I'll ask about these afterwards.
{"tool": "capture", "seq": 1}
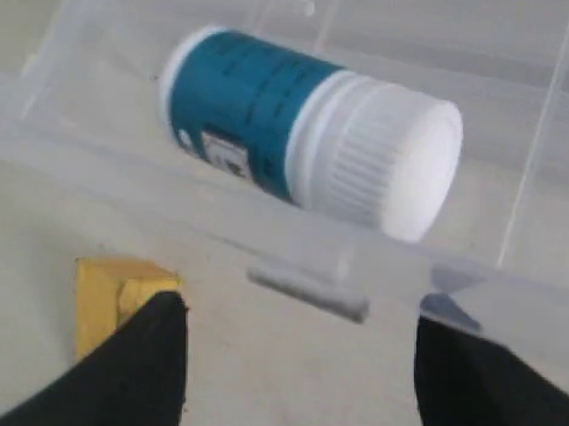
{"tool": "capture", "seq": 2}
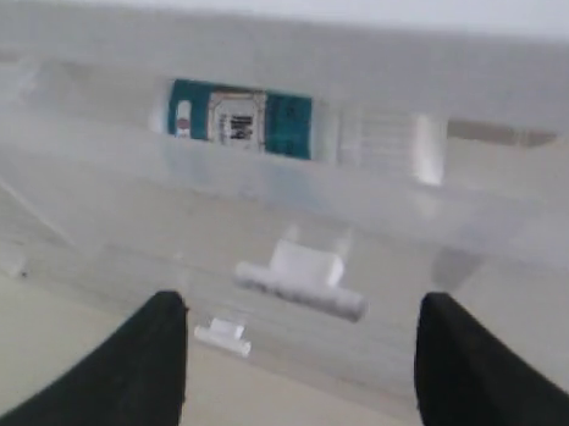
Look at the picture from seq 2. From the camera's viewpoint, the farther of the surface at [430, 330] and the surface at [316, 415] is the surface at [316, 415].
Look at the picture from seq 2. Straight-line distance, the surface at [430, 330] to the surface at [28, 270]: 33.9 cm.
